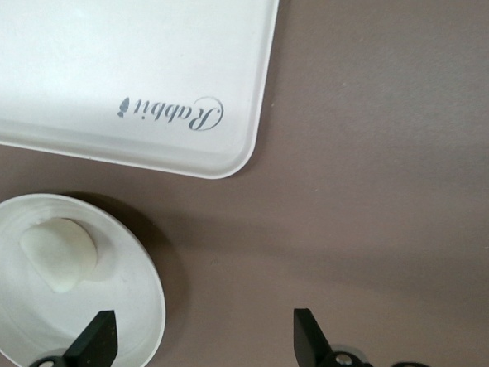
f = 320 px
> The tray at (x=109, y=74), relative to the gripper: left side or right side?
Left.
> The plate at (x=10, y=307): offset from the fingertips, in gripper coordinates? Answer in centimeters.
20.9cm left, 6.9cm down, 15.6cm forward.
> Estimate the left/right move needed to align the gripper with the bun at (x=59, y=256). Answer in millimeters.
126mm left.
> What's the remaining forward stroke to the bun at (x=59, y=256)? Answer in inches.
4.0in.
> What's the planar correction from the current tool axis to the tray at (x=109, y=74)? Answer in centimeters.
8.2cm left, 14.9cm up.
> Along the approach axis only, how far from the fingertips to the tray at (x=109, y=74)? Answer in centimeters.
11.1cm.
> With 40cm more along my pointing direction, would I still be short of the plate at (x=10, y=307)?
No.
